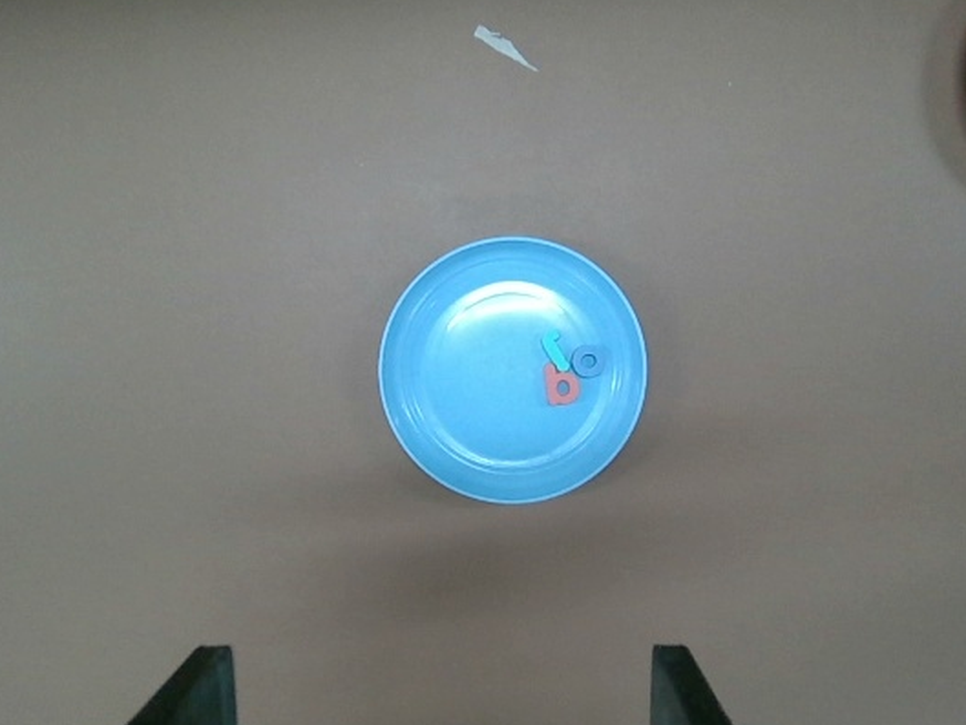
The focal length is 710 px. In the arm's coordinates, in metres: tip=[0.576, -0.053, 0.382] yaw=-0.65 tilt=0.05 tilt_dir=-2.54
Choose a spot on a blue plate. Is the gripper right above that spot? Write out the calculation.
Blue plate: pixel (514, 347)
Where the gripper would land: (483, 409)
Offset right in the image ≈ 0.023 m
Offset up in the image ≈ 0.045 m
Image right, in the arm's axes = (cos(yaw), sin(yaw)) = (cos(-0.65), sin(-0.65)) = (0.796, -0.605)
Image up, in the arm's axes = (-sin(yaw), cos(yaw)) = (0.605, 0.796)
Move = offset right × image right + offset up × image up = 0.023 × (0.796, -0.605) + 0.045 × (0.605, 0.796) = (0.046, 0.022) m
Target = tip + move = (0.576, -0.053) + (0.046, 0.022) = (0.622, -0.031) m
Length of the move = √(0.046² + 0.022²) = 0.051 m
Lined up (within 0.02 m)? 0.051 ≥ 0.02, so no
